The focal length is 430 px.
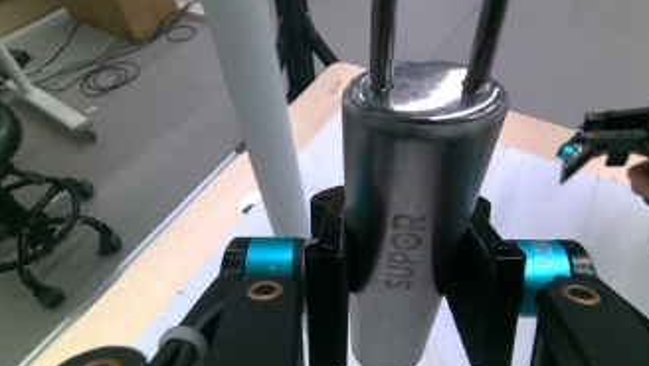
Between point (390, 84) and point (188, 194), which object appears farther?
point (188, 194)

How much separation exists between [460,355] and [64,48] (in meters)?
2.258

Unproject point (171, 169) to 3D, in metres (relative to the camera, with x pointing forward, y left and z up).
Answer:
(1.507, 0.520, 0.046)

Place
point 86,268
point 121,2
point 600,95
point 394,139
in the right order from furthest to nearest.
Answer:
point 121,2, point 600,95, point 86,268, point 394,139

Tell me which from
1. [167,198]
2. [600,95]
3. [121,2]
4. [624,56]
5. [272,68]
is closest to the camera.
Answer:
[272,68]

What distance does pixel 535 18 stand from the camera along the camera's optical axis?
6.465ft

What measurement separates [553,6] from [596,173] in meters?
1.852

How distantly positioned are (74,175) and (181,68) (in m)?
0.646

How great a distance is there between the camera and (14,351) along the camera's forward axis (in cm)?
113.3

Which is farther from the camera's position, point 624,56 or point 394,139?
point 624,56

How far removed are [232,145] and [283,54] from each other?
365mm

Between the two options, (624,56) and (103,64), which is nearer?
(624,56)

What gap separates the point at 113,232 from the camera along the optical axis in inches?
50.97

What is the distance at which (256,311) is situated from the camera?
0.064m

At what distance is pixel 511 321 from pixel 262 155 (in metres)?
0.111

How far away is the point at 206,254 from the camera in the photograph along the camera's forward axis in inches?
20.52

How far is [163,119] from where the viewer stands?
168.2 centimetres

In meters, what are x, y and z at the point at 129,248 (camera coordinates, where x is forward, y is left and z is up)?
(1.305, 0.576, -0.195)

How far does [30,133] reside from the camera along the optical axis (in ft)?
5.524

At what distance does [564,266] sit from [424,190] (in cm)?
3.1

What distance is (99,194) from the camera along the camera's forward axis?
1455 mm

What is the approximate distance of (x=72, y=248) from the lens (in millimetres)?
1328

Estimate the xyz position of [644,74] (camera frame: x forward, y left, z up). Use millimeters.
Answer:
(1659, -1293, 442)
